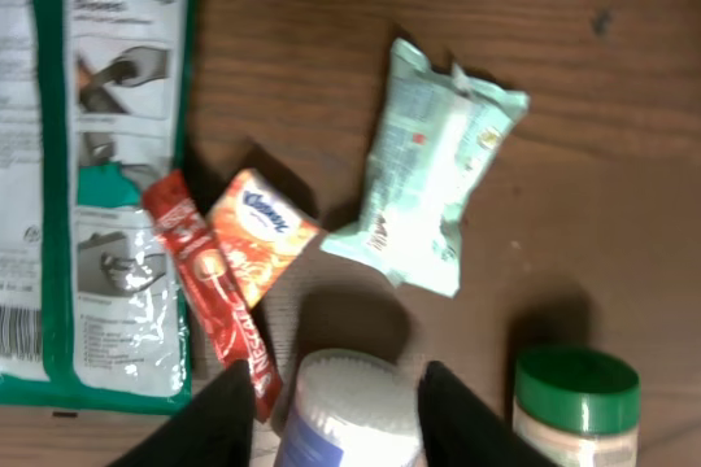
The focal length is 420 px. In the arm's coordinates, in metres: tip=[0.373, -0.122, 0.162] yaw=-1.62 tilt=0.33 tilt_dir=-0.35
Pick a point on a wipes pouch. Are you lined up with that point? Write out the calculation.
Wipes pouch: at (452, 114)
Going straight down, the gripper lands at: (303, 249)
Error right in the image ≈ 0.078 m
Error up in the image ≈ 0.078 m
Image right, in the arm's axes = (cos(yaw), sin(yaw)) = (cos(-1.62), sin(-1.62)) = (-0.049, -0.999)
Image up, in the arm's axes = (-sin(yaw), cos(yaw)) = (0.999, -0.049)
Move = error right × image right + error up × image up = 0.078 × (-0.049, -0.999) + 0.078 × (0.999, -0.049) = (0.074, -0.082) m
Target = tip + move = (0.373, -0.122) + (0.074, -0.082) = (0.447, -0.204) m
Length of the move = √(0.074² + (-0.082)²) = 0.110 m
Lined up (within 0.02 m)? 0.110 ≥ 0.02, so no
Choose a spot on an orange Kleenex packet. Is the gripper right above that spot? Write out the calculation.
Orange Kleenex packet: at (265, 231)
Going straight down, the gripper lands at: (303, 249)
Error right in the image ≈ -0.022 m
Error up in the image ≈ 0.016 m
Image right, in the arm's axes = (cos(yaw), sin(yaw)) = (cos(-1.62), sin(-1.62)) = (-0.049, -0.999)
Image up, in the arm's axes = (-sin(yaw), cos(yaw)) = (0.999, -0.049)
Move = error right × image right + error up × image up = -0.022 × (-0.049, -0.999) + 0.016 × (0.999, -0.049) = (0.017, 0.021) m
Target = tip + move = (0.373, -0.122) + (0.017, 0.021) = (0.390, -0.101) m
Length of the move = √(0.017² + 0.021²) = 0.027 m
Lined up (within 0.02 m)? 0.027 ≥ 0.02, so no
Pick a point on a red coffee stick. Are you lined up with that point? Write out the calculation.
Red coffee stick: at (183, 234)
Going straight down, the gripper lands at: (303, 249)
Error right in the image ≈ -0.061 m
Error up in the image ≈ 0.017 m
Image right, in the arm's axes = (cos(yaw), sin(yaw)) = (cos(-1.62), sin(-1.62)) = (-0.049, -0.999)
Image up, in the arm's axes = (-sin(yaw), cos(yaw)) = (0.999, -0.049)
Move = error right × image right + error up × image up = -0.061 × (-0.049, -0.999) + 0.017 × (0.999, -0.049) = (0.020, 0.060) m
Target = tip + move = (0.373, -0.122) + (0.020, 0.060) = (0.393, -0.062) m
Length of the move = √(0.020² + 0.060²) = 0.063 m
Lined up (within 0.02 m)? 0.063 ≥ 0.02, so no
